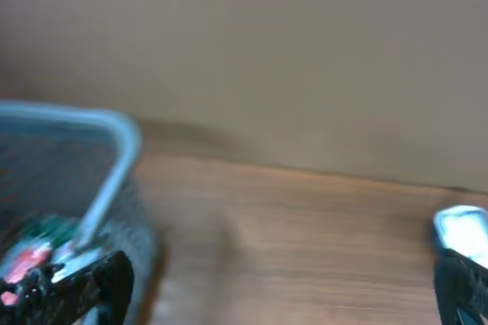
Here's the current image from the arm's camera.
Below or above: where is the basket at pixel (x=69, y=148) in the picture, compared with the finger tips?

above

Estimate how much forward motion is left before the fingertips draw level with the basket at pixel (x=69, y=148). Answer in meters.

0.281 m

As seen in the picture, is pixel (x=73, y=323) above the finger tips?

no

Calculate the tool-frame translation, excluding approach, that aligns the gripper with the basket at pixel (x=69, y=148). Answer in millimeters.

286 mm to the left and 79 mm down

